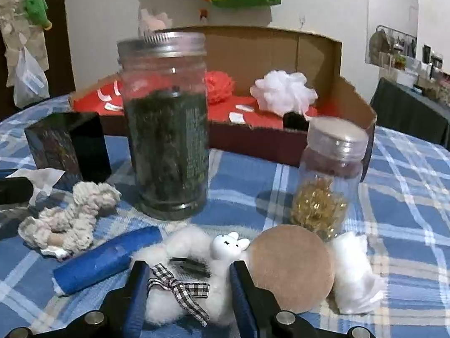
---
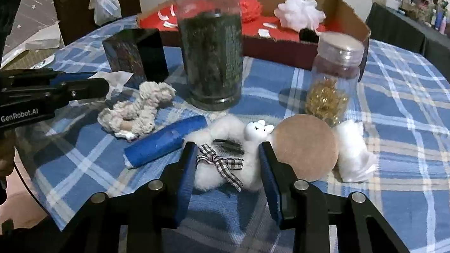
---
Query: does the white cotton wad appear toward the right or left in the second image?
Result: Right
